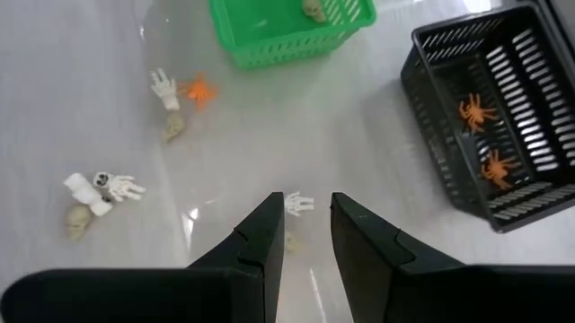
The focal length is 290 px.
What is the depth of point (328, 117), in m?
0.251
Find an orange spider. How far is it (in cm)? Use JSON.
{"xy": [473, 115], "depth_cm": 26.1}
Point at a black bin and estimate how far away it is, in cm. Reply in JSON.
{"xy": [483, 54], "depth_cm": 26.8}
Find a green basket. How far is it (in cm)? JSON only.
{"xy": [272, 44], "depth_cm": 20.4}
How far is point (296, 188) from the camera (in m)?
0.237
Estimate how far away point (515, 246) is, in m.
0.249
